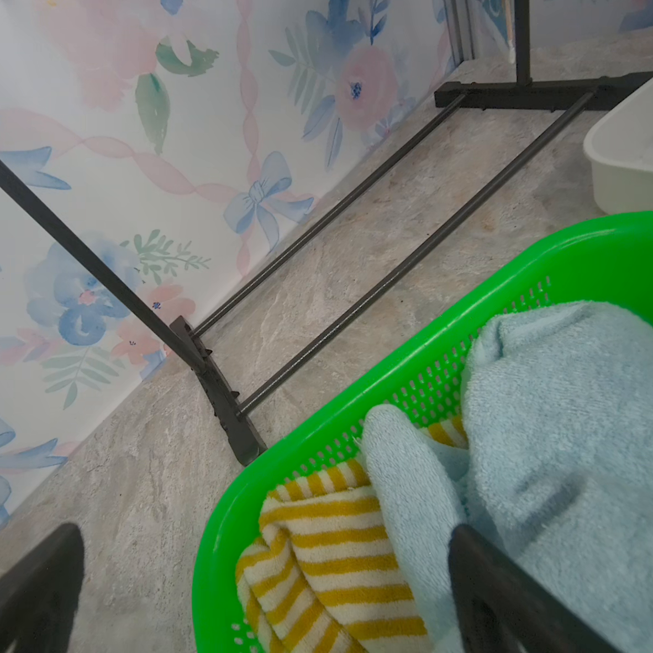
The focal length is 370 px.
- Give me the range from the camera to the yellow-striped towel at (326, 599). (in millimeters) Use a full sentence.
- The yellow-striped towel has a depth from the camera of 222 mm.
- What two moves in the plane normal to the approach direction would put the TCP in line with the yellow-striped towel, in millimeters? Use a full sentence.
- Pointing the fingers straight at the yellow-striped towel calls for a shift of 32 mm right and 147 mm down.
